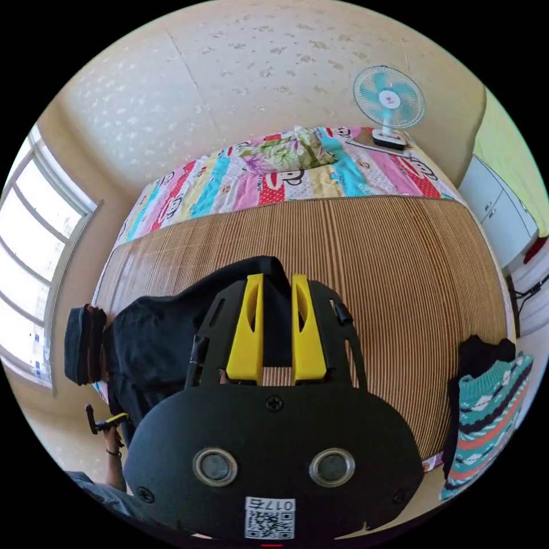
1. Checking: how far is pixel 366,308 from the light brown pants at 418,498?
I can't see the light brown pants here.
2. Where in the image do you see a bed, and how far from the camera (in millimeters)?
320,171, 482 mm
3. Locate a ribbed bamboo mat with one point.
377,263
